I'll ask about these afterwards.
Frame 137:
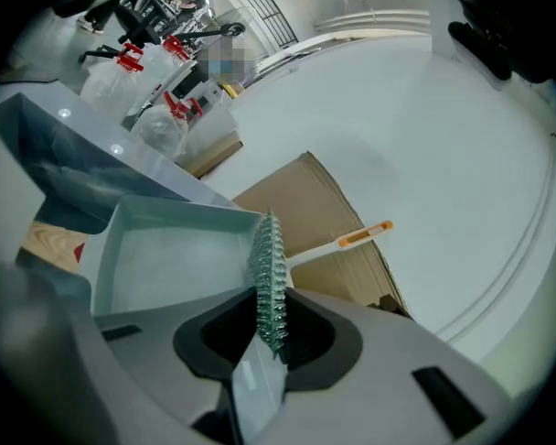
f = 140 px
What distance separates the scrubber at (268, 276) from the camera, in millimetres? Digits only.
95

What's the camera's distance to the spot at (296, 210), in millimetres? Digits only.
356

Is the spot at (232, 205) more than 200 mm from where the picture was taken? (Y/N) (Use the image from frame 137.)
Y.

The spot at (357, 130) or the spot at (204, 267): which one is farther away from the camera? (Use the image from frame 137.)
spot at (357, 130)

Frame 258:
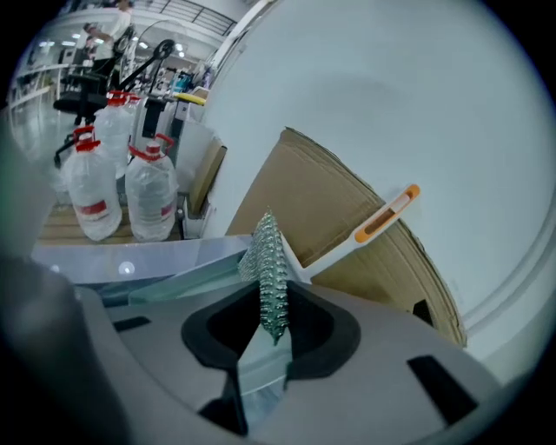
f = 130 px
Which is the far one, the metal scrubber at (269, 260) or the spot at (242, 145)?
spot at (242, 145)

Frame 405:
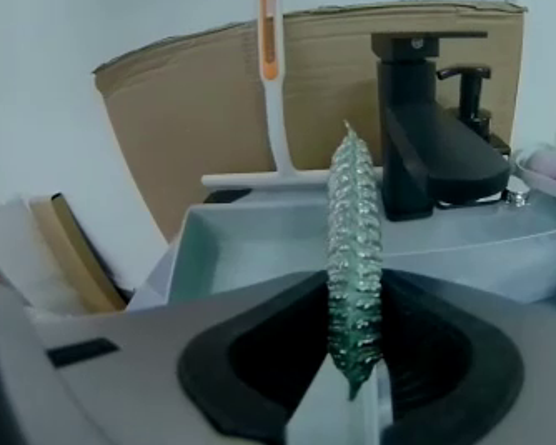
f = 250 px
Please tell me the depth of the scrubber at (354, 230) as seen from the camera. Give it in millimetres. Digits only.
96

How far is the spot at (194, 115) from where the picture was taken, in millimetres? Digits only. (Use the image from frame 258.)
1173

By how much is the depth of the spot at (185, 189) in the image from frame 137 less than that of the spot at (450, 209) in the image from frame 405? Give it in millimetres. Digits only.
53

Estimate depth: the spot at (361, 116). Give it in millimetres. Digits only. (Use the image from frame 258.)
195

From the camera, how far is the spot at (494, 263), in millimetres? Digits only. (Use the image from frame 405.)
186

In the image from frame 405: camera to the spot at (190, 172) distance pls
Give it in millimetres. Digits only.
398

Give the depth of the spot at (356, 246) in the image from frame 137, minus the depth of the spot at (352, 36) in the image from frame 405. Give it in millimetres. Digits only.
47

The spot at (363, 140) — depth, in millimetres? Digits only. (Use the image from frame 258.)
199

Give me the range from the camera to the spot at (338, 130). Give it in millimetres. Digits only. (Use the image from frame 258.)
232

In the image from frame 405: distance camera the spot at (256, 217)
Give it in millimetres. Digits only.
223

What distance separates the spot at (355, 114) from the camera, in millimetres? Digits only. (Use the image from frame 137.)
410

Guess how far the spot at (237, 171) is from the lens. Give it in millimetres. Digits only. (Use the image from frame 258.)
527

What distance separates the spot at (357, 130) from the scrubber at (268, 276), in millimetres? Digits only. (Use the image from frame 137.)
529

